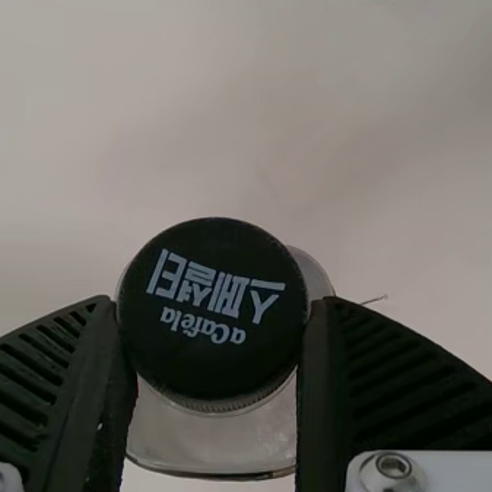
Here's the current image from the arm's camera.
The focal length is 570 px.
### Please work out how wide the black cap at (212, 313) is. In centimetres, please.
About 3.8 centimetres.

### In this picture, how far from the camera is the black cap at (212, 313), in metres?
The black cap at (212, 313) sits about 0.115 metres away.

